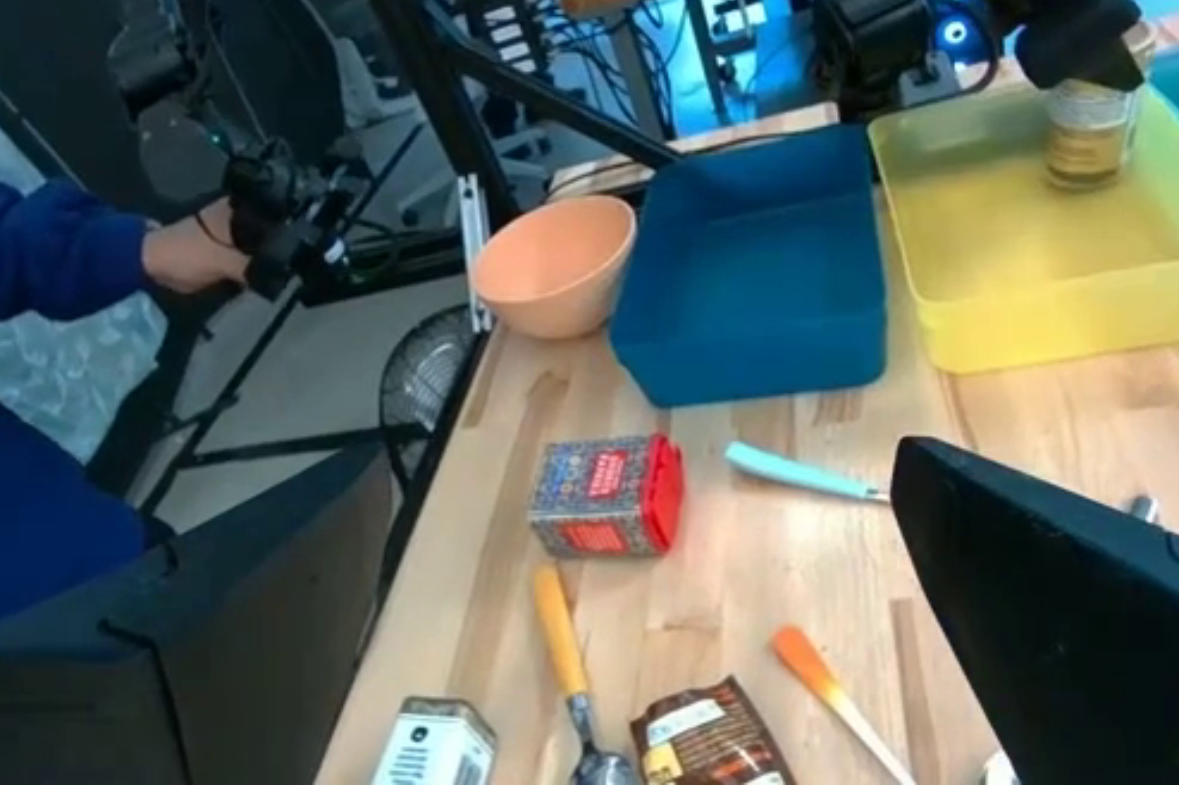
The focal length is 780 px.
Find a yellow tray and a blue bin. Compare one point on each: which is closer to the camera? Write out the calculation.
Yellow tray: pixel (1029, 263), depth ≈ 54.6 cm
Blue bin: pixel (705, 294), depth ≈ 65.4 cm
Comparison: 54.6 < 65.4
Closer: yellow tray
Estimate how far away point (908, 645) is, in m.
0.378
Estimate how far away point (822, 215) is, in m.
0.683
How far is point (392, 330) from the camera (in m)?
2.617
